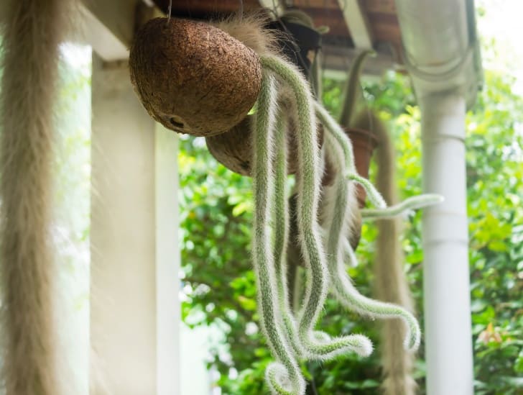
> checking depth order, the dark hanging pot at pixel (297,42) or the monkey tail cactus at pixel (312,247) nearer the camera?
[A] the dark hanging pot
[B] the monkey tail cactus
[B]
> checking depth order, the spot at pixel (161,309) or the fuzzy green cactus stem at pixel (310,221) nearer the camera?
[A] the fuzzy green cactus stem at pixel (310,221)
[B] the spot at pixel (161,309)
[A]
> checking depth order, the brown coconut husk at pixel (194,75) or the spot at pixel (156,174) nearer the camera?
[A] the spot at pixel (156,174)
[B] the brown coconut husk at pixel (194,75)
[B]
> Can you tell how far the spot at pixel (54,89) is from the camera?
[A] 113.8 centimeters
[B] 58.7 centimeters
[A]
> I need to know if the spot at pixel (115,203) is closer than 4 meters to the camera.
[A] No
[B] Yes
[B]
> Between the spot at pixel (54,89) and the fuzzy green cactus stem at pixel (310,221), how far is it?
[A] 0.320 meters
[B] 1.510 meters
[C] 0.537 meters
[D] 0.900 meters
[A]
